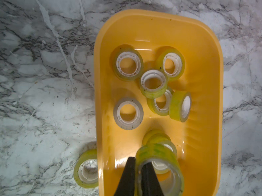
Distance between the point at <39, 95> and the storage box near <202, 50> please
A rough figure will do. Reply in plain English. That's roughly 23 cm.
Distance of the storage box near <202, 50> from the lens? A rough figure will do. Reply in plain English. Maybe 15 cm.
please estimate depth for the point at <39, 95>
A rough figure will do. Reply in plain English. About 16 cm.
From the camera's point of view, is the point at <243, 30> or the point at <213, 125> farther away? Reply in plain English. Probably the point at <243, 30>.
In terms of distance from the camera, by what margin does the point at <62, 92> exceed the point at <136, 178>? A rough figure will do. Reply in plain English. Something like 8 cm.
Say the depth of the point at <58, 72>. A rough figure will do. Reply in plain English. Estimated at 16 cm.
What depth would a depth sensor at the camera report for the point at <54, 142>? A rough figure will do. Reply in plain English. Its depth is about 16 cm.
